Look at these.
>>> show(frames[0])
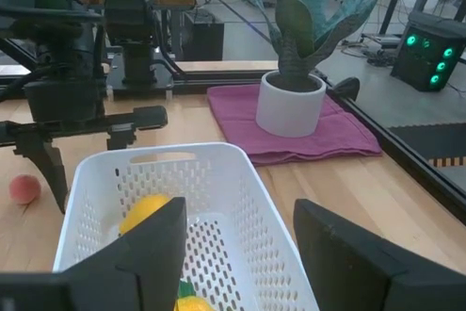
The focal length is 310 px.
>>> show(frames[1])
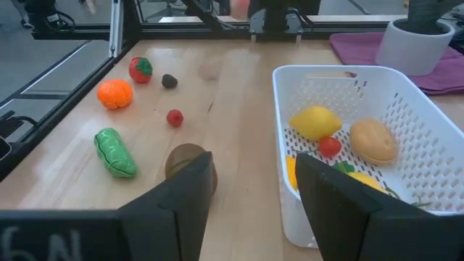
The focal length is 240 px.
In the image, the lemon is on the right.
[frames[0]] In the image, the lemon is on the left.
